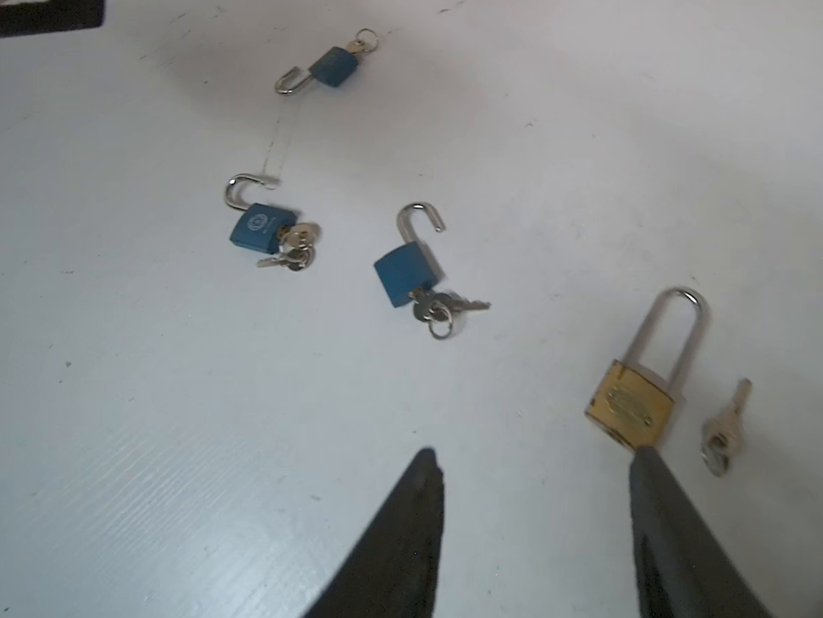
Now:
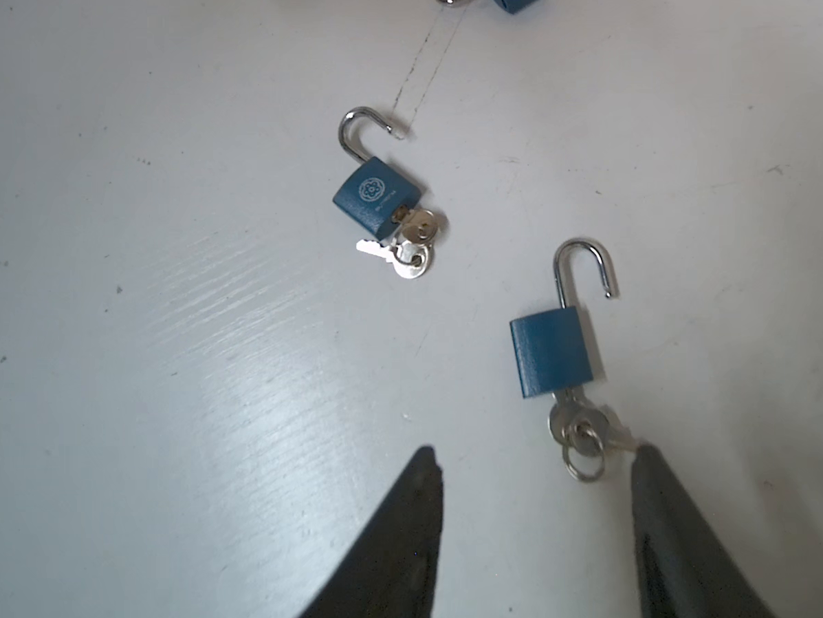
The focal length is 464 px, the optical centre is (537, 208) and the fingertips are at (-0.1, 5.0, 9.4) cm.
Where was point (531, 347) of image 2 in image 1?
[392, 275]
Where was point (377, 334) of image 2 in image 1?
[283, 314]
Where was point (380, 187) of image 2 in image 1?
[263, 218]
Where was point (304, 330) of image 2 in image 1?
[228, 333]
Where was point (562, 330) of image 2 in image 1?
[410, 257]
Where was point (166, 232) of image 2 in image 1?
[97, 312]
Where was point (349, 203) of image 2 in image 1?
[242, 237]
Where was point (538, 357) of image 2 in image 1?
[398, 280]
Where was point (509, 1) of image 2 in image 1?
[332, 79]
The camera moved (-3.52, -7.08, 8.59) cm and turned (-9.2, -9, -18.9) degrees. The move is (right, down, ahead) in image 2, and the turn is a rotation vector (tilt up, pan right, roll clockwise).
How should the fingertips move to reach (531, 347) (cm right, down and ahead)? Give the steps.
In image 1: (392, 275)
Lens distortion: small
Without the rotation = (392, 275) rotated by (9.2, 9, 18.9) degrees = (467, 163)
Disparity in y = 163 - 347 = -184 px
Pixels from centre = 163 - 208 = -45 px
Depth = (focal length · move down - pixels from centre · move ahead) / disparity = (464 · (-7.08) - (-45) · 8.59) / (-184) = (-3285.12 - (-386.55)) / (-184) = -2898.57 / (-184) = 15.8 cm
Right of the camera ≈ -0.2 cm
Down from the camera ≈ 4.4 cm
From the fingertips = (right, down, depth) - fingertips = (-0.2, 4.4, 15.8) - (-0.1, 5.0, 9.4) = (-0.1, -0.6, 6.4) cm
Between the fingers? no
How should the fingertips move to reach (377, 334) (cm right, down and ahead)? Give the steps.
In image 1: (283, 314)
Lens distortion: small
Without the rotation = (283, 314) rotated by (9.2, 9, 18.9) degrees = (365, 165)
Disparity in y = 165 - 334 = -169 px
Pixels from centre = 165 - 208 = -43 px
Depth = (focal length · move down - pixels from centre · move ahead) / disparity = (464 · (-7.08) - (-43) · 8.59) / (-169) = (-3285.12 - (-369.37)) / (-169) = -2915.75 / (-169) = 17.3 cm
Right of the camera ≈ -6.0 cm
Down from the camera ≈ 4.4 cm
From the fingertips = (right, down, depth) - fingertips = (-6.0, 4.4, 17.3) - (-0.1, 5.0, 9.4) = (-5.9, -0.6, 7.9) cm
Between the fingers? no
